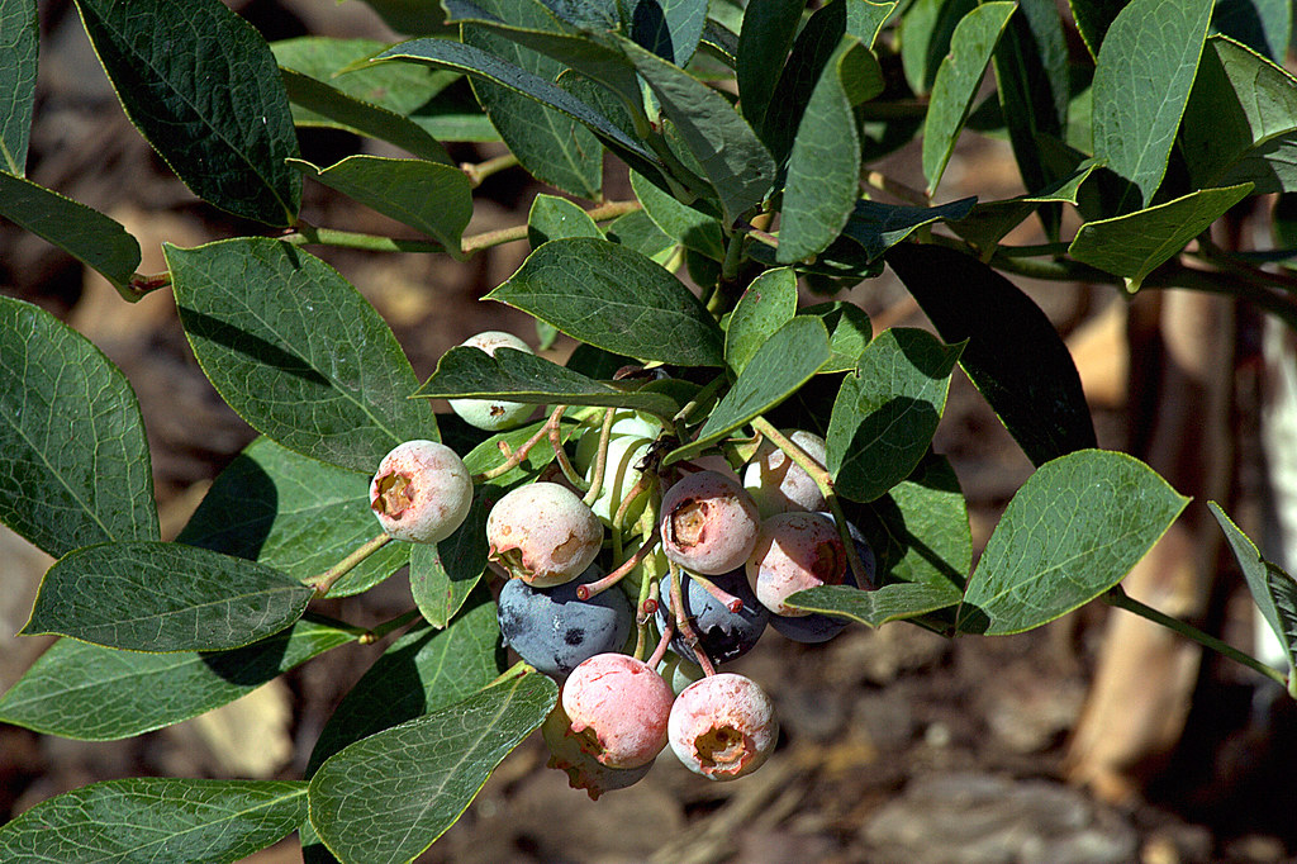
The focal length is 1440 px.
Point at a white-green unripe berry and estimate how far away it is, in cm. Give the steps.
Position in the image: (421, 492)
Endpoints: (395, 539), (446, 446)
Apparent size = √((446 − 395)² + (539 − 446)²) = 106 px
True size ≈ 1.2 cm
Depth = focal length × true size / apparent size = 1440 × 1.2 / 106 = 16.3 cm
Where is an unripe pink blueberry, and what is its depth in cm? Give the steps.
Position in the image: (544, 533)
Endpoints: (487, 523), (601, 545)
Apparent size = √((601 − 487)² + (545 − 523)²) = 116 px
True size ≈ 1.3 cm
Depth = focal length × true size / apparent size = 1440 × 1.3 / 116 = 16.1 cm
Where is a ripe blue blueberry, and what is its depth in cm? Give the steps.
Position in the image: (561, 623)
Endpoints: (499, 623), (633, 623)
Apparent size = 633 − 499 = 134 px
True size ≈ 1.6 cm
Depth = focal length × true size / apparent size = 1440 × 1.6 / 134 = 17.2 cm
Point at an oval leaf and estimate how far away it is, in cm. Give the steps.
Position in the image: (165, 597)
Endpoints: (38, 594), (308, 599)
Apparent size = √((308 − 38)² + (599 − 594)²) = 270 px
True size ≈ 3.2 cm
Depth = focal length × true size / apparent size = 1440 × 3.2 / 270 = 17.1 cm
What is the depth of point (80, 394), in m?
0.186
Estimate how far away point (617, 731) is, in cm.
16.4
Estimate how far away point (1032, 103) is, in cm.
21.6
